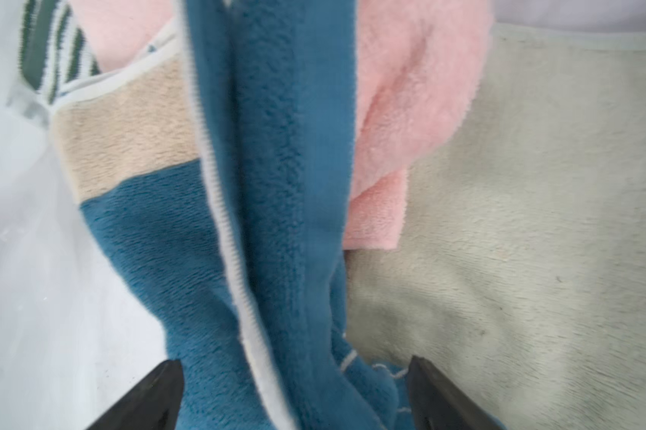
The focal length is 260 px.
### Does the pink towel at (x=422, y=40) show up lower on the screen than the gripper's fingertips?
no

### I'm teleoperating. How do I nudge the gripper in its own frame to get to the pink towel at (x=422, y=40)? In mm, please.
43 millimetres right, 103 millimetres up and 46 millimetres forward

